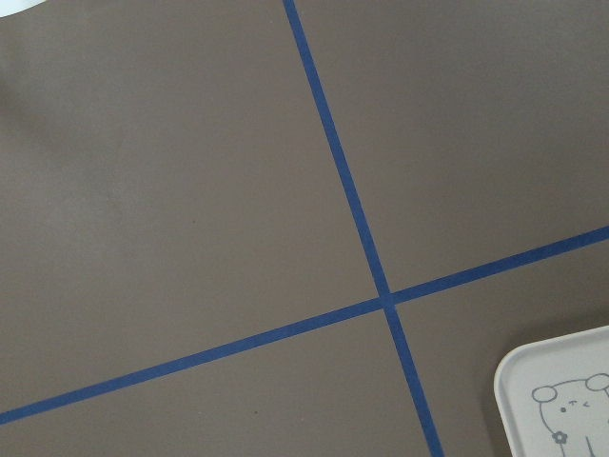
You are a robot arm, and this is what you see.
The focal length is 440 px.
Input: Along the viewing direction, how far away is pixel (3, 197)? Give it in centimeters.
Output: approximately 44 centimeters
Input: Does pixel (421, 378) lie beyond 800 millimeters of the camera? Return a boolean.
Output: false
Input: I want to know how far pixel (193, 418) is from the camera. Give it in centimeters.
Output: approximately 38 centimeters
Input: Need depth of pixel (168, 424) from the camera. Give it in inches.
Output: approximately 15 inches
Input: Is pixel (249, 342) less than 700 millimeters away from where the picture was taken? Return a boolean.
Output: true
